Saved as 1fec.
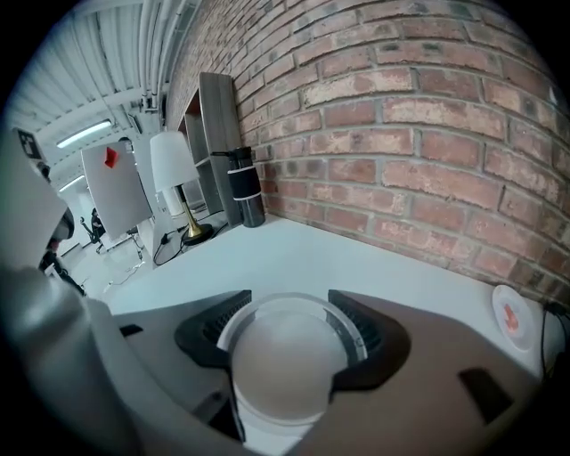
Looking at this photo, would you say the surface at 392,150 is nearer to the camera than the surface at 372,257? yes
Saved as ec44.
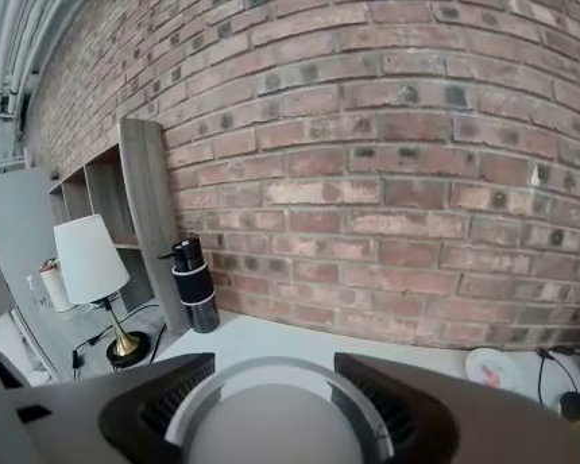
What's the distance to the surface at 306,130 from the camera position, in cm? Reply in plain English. The camera is separated from the surface at 306,130 by 38.0 centimeters.
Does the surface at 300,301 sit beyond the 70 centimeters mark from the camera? no
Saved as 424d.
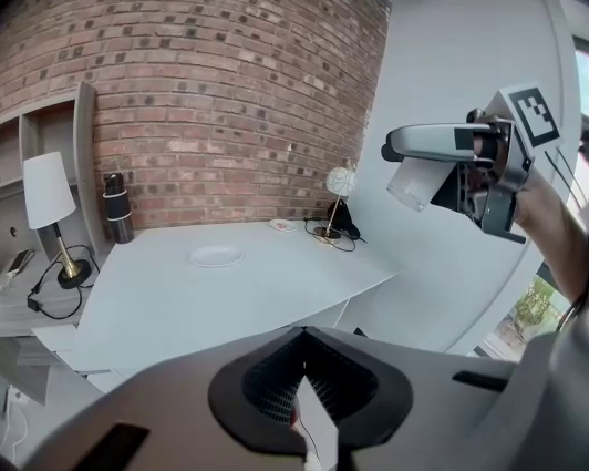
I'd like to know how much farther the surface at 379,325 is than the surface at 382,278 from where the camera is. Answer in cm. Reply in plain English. The surface at 379,325 is farther from the camera than the surface at 382,278 by 36.9 centimeters.
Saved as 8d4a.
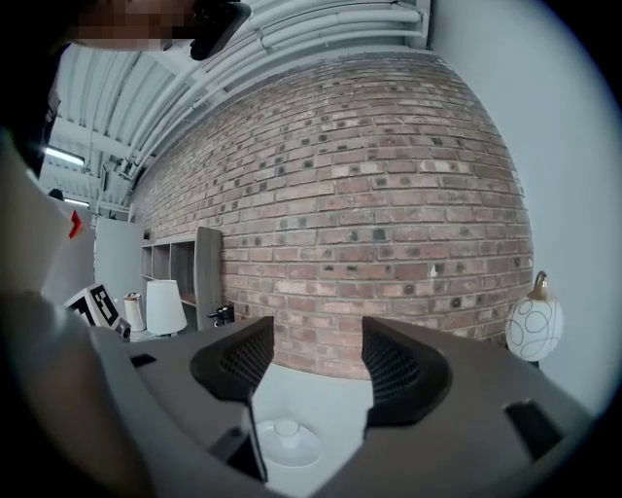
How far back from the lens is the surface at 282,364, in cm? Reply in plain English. The z-distance from the camera to the surface at 282,364 is 50.4 centimeters.
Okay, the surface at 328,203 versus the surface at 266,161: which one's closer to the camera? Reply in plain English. Comparing how far the surface at 328,203 and the surface at 266,161 are from the camera, the nearer is the surface at 328,203.
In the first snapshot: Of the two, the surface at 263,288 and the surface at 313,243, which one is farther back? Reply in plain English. Of the surface at 263,288 and the surface at 313,243, the one with the larger depth is the surface at 313,243.
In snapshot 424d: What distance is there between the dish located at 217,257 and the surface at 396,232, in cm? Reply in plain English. The estimated distance from the surface at 396,232 to the dish located at 217,257 is 93.6 centimeters.
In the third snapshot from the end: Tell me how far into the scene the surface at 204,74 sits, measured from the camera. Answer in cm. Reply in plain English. The depth of the surface at 204,74 is 41.2 centimeters.
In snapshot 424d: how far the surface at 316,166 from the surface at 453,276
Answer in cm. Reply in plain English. In the real scene, the surface at 316,166 and the surface at 453,276 are separated by 95.2 centimeters, point to point.
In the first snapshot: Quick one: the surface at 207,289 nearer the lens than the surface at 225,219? yes
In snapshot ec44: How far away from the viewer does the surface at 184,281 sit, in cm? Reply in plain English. The surface at 184,281 sits 43.3 centimeters from the camera.
